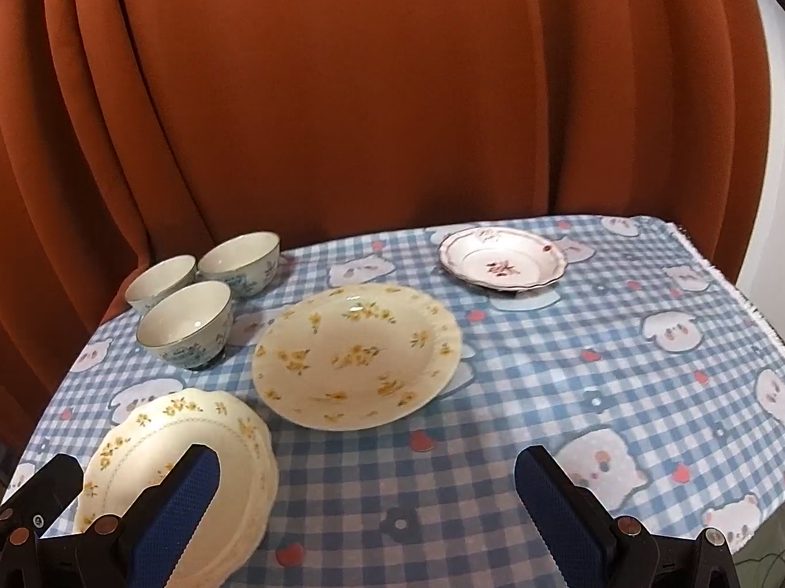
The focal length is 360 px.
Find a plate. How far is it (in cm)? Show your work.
Location: (357, 356)
Endpoints: (253, 369), (461, 345)
Size in pixels = √((461 - 253)² + (369 - 345)²) = 209 px
True size ≈ 20.2 cm
Depth = focal length × true size / size in pixels = 360 × 20.2 / 209 = 34.8 cm
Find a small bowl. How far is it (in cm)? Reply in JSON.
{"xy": [180, 343], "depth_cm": 33.3}
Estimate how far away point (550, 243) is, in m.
0.455
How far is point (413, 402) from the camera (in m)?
0.284
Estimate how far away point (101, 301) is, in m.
0.600
